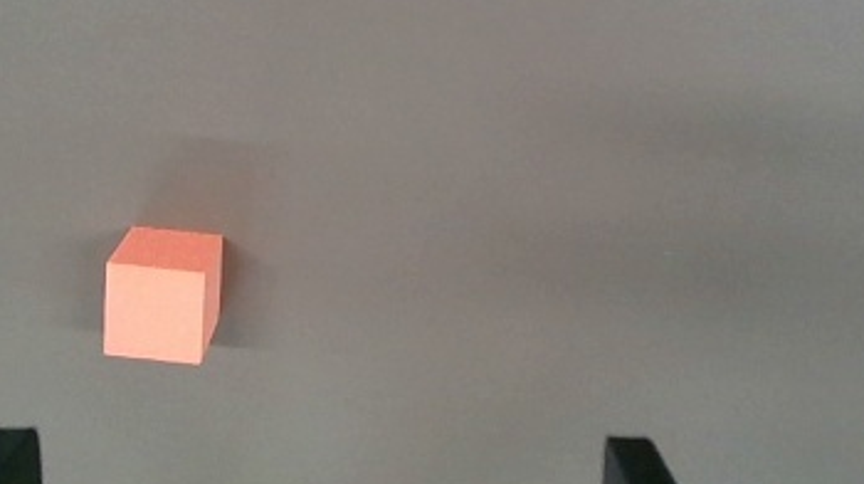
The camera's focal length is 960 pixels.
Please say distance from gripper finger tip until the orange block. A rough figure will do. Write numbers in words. forty-three centimetres
